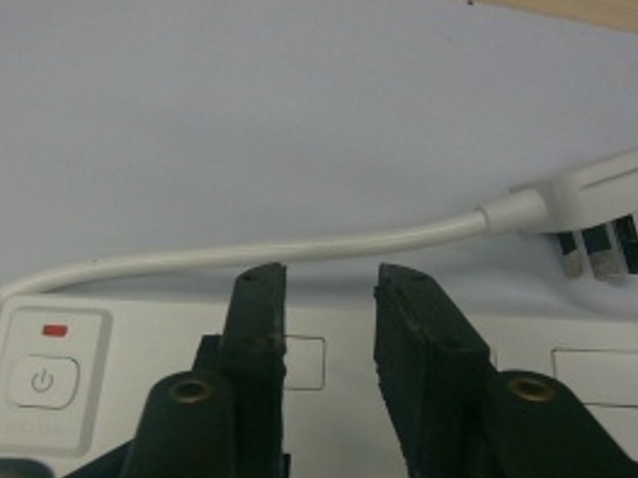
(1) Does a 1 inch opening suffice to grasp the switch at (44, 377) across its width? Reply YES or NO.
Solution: YES
